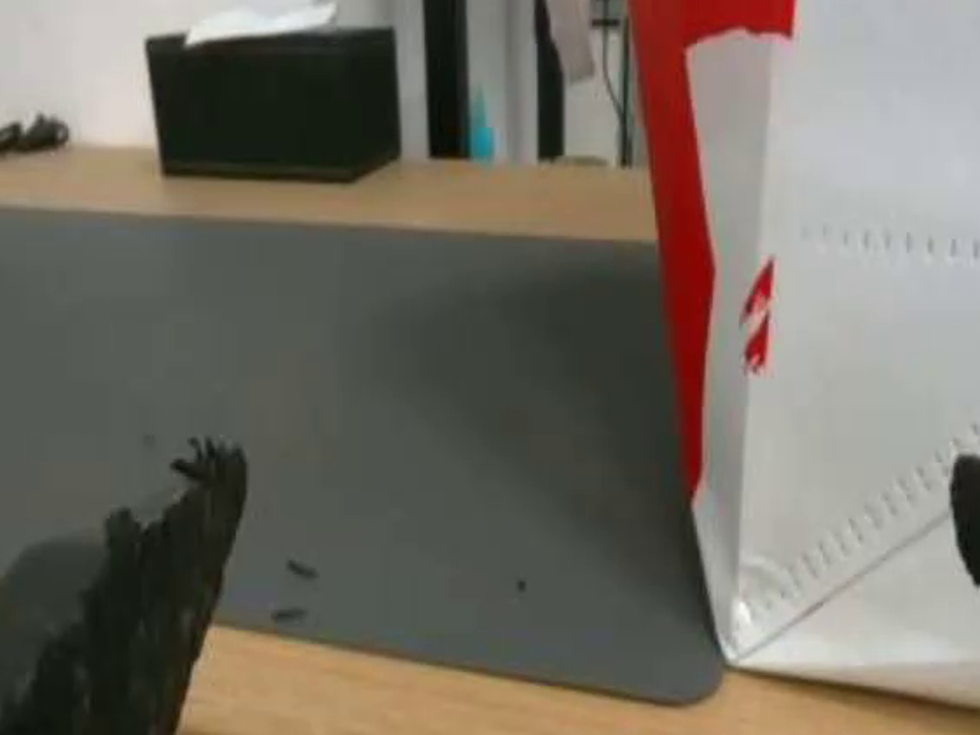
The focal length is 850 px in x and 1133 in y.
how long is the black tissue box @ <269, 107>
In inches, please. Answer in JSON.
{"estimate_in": 9}
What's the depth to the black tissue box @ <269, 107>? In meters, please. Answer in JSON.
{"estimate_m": 0.77}
